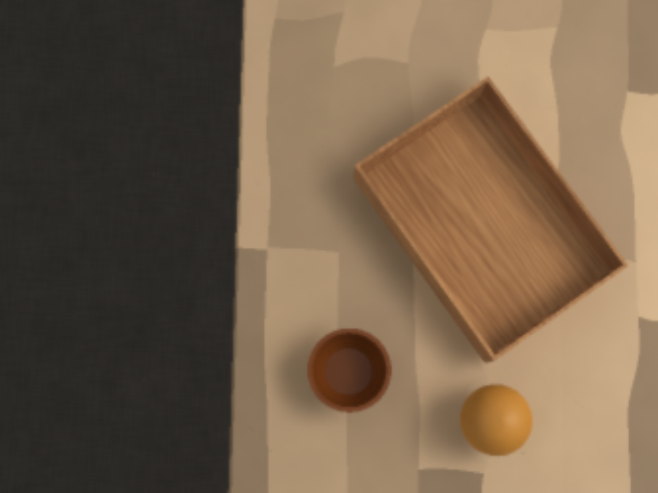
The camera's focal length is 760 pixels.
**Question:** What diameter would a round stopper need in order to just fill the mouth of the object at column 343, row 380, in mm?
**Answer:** 45 millimeters

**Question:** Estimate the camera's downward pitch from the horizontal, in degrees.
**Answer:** 78°

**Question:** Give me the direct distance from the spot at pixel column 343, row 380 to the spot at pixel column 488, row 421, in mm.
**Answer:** 94 millimeters

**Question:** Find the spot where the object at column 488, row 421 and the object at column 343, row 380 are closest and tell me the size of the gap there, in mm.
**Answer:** 46 millimeters

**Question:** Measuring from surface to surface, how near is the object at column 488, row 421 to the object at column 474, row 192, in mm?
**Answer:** 14 millimeters

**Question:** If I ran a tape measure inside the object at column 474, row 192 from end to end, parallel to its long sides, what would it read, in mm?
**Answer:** 141 millimeters

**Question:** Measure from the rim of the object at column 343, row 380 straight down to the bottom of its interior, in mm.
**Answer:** 19 millimeters

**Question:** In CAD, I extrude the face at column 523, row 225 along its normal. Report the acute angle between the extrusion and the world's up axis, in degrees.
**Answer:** 0°

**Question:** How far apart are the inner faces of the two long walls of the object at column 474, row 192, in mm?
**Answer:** 97 millimeters

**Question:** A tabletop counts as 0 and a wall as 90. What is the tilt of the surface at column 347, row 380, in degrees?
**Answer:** 0°

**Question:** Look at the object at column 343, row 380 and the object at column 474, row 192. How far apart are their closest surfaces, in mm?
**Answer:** 49 millimeters

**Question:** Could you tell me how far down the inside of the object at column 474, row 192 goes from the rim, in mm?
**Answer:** 25 millimeters

